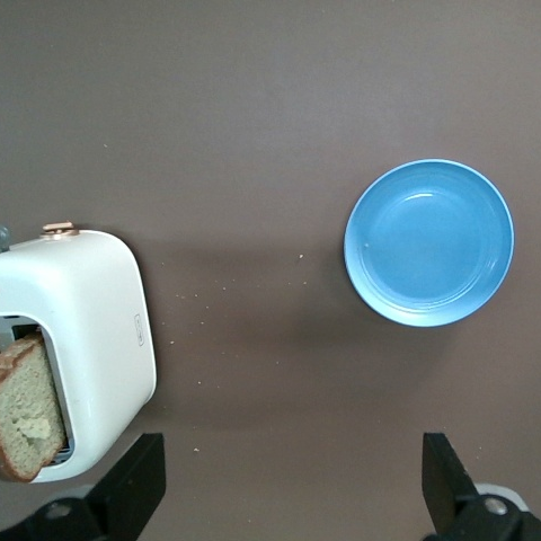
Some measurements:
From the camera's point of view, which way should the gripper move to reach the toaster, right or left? left
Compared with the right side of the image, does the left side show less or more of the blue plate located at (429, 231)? less
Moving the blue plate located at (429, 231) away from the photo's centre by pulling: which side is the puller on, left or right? right
